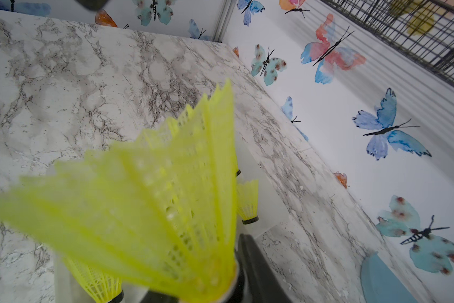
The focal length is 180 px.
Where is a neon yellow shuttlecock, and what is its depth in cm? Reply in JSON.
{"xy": [249, 188], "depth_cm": 28.3}
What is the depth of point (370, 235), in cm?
39.4
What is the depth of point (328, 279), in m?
0.30
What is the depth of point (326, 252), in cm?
33.0
